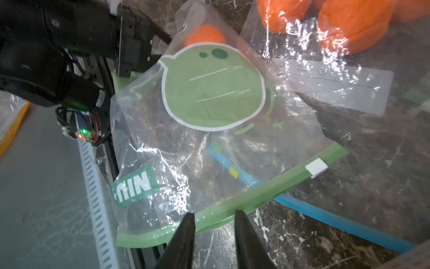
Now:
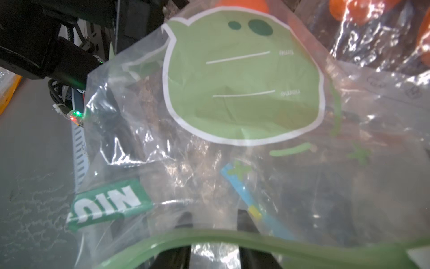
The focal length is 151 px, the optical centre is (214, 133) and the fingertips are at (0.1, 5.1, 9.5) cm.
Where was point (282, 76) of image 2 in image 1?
[238, 82]
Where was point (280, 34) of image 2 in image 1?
[233, 56]
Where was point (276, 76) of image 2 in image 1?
[233, 82]
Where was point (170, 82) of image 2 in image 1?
[167, 95]
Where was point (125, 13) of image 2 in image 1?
[124, 46]
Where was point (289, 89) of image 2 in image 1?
[243, 89]
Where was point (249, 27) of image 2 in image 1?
[212, 54]
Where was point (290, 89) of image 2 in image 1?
[244, 89]
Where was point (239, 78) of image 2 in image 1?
[211, 87]
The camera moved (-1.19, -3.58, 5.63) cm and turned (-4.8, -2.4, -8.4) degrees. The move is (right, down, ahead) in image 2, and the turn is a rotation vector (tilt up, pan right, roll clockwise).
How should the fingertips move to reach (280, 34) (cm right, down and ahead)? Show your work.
Match in image 1: (233, 56)
Lens distortion: small, but non-square pixels can throw off triangulation
Estimated depth ≈ 12.8 cm
Right of the camera ≈ 5.6 cm
Down from the camera ≈ -7.9 cm
From the fingertips = (right, down, depth) − fingertips = (5.6, -7.9, 12.8) − (0.1, 5.1, 9.5) = (5.5, -13.0, 3.3) cm
Between the fingers? no
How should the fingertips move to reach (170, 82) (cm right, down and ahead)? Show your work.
Match in image 1: (167, 95)
Lens distortion: small, but non-square pixels can throw off triangulation
Estimated depth ≈ 11.8 cm
Right of the camera ≈ -3.4 cm
Down from the camera ≈ -3.8 cm
From the fingertips = (right, down, depth) − fingertips = (-3.4, -3.8, 11.8) − (0.1, 5.1, 9.5) = (-3.5, -8.9, 2.3) cm
Between the fingers? no
